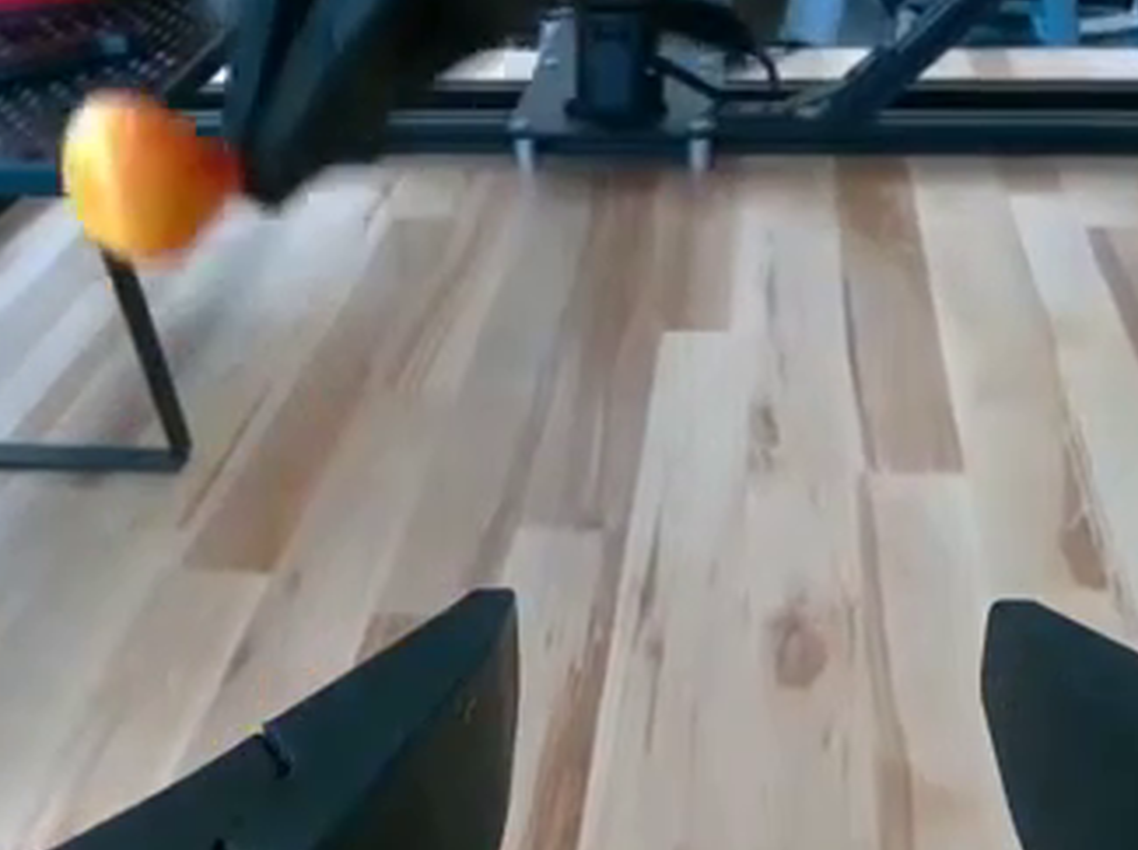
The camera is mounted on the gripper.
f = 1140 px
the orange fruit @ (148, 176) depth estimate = 21.7 centimeters
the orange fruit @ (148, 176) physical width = 3.1 centimeters
